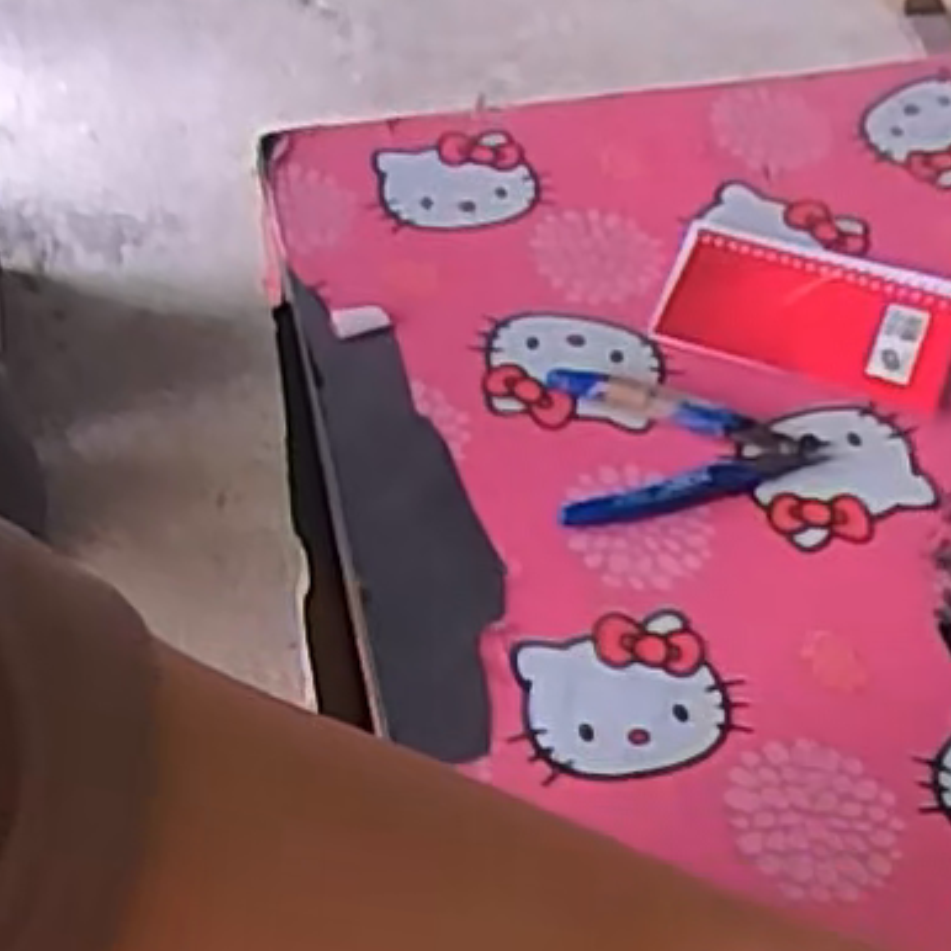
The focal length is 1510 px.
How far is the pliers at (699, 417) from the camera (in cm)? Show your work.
Edge pixels: (548, 377), (826, 454)
Real size across the view: about 12.3 cm
Size in the image = sqrt((826 - 548)^2 + (454 - 377)^2) = 288 px
Distance = focal length * real size / size in the image = 1510 * 12.3 / 288 = 64.5 cm
